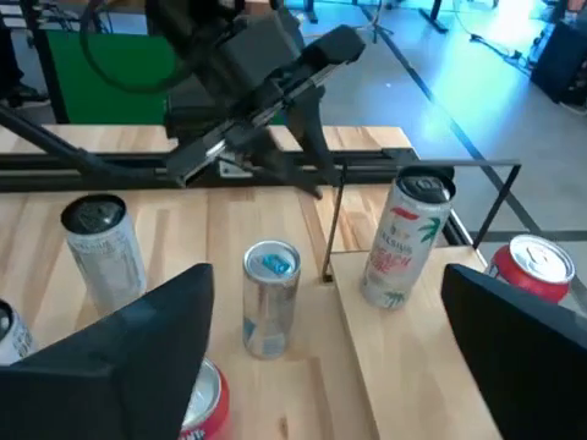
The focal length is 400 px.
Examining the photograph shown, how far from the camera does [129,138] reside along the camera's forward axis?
0.712 metres

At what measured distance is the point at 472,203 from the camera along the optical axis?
2035 millimetres

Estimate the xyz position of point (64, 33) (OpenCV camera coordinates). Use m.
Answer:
(-0.787, -0.641, 1.359)

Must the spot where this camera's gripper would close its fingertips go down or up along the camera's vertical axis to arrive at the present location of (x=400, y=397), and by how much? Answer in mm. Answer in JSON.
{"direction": "down", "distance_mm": 148}

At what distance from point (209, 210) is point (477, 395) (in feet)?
1.359

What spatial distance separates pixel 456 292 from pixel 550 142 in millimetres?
3036

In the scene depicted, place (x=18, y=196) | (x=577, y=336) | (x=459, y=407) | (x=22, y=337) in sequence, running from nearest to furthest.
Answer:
(x=577, y=336) → (x=22, y=337) → (x=459, y=407) → (x=18, y=196)

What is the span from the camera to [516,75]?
11.127 ft

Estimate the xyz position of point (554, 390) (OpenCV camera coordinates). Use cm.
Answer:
(4.4, 2.9, 6.6)

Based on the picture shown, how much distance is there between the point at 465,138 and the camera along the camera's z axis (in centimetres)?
251.7

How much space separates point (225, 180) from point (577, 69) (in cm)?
326.8

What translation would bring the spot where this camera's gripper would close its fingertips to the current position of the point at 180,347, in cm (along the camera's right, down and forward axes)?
(-3.6, 0.9, -2.8)

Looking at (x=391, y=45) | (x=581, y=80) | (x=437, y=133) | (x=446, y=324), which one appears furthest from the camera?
(x=391, y=45)

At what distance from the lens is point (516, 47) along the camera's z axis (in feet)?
12.103

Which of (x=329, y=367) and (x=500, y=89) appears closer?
(x=329, y=367)

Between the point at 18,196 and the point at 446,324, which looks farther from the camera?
the point at 18,196

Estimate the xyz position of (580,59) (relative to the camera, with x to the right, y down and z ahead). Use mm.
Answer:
(2074, -1162, 2787)

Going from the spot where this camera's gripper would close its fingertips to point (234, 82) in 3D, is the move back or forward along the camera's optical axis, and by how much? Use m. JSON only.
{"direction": "forward", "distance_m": 0.172}

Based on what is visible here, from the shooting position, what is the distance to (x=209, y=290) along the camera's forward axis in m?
0.098

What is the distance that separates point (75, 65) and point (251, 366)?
1.436 metres

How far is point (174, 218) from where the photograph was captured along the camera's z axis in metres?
0.578

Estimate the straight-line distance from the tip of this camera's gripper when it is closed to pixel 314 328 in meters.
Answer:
0.372

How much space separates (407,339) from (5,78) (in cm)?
242.7

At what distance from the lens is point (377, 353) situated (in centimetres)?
39.7

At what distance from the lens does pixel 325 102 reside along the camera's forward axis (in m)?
2.720

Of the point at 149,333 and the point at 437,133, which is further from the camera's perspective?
the point at 437,133

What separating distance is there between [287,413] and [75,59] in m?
1.493
